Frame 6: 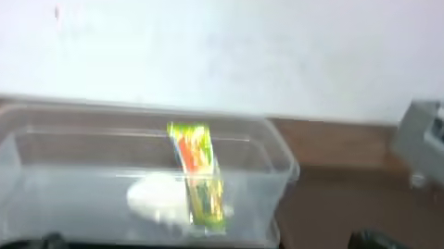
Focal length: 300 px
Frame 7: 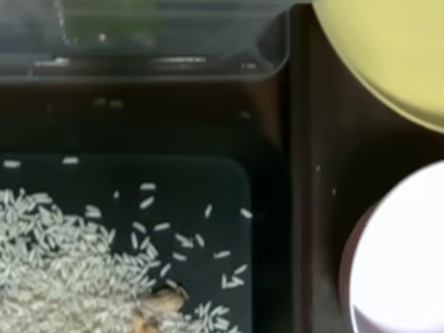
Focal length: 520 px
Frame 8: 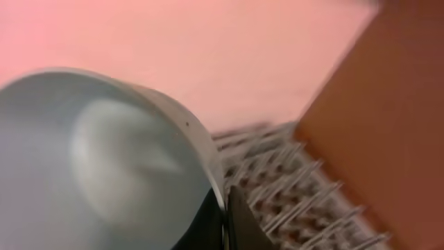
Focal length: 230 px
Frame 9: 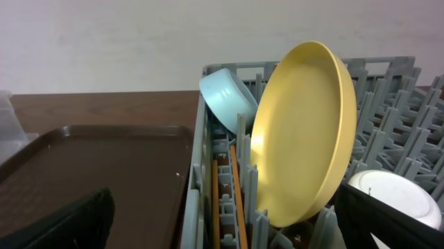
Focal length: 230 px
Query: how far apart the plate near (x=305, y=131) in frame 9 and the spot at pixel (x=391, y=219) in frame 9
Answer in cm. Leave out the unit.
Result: 18.9
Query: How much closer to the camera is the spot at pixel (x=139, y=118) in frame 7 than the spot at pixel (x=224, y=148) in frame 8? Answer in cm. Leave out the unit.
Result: 19.1
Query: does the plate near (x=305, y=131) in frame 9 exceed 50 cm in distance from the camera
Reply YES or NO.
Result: NO
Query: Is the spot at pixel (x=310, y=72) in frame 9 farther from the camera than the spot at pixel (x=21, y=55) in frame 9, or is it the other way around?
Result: spot at pixel (x=21, y=55) in frame 9
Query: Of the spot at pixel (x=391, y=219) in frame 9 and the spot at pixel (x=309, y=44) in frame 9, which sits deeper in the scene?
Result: spot at pixel (x=309, y=44) in frame 9
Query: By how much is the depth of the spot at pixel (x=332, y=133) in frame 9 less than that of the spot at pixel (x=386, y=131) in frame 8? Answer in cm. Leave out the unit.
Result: 30.1
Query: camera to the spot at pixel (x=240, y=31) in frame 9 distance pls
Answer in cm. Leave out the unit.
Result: 54.5
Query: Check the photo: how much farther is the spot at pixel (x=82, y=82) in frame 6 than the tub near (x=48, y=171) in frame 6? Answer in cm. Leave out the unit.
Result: 34.0
